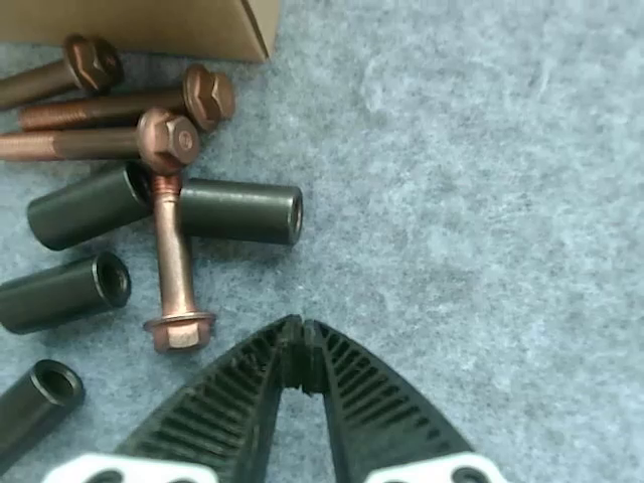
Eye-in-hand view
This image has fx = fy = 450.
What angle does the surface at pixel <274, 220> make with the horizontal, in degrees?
17
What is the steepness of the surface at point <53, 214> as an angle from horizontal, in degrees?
4
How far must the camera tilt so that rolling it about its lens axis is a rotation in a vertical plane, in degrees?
79
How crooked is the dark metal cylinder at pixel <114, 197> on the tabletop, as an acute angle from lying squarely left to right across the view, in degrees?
20
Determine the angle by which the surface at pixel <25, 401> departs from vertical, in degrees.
85
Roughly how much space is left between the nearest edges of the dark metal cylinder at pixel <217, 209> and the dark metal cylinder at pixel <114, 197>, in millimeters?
13
